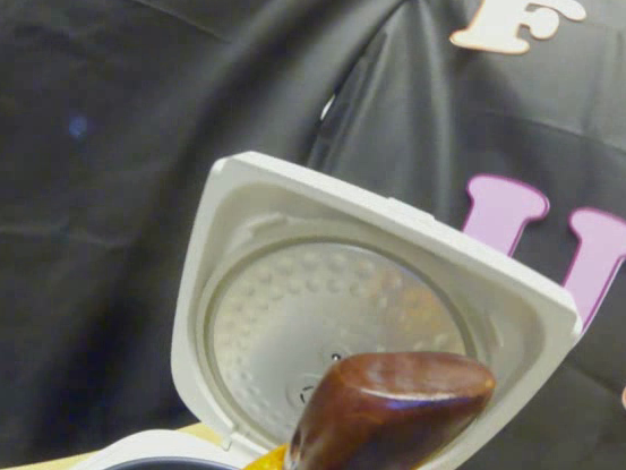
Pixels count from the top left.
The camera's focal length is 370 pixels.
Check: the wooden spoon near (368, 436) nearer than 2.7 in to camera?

yep

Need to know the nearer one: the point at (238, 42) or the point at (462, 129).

the point at (462, 129)

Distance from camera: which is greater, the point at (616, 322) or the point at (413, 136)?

the point at (413, 136)

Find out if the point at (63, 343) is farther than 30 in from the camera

nope

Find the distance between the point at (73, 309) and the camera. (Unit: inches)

approximately 21.3 in

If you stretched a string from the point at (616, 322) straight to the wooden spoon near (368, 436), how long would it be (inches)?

approximately 21.6 in

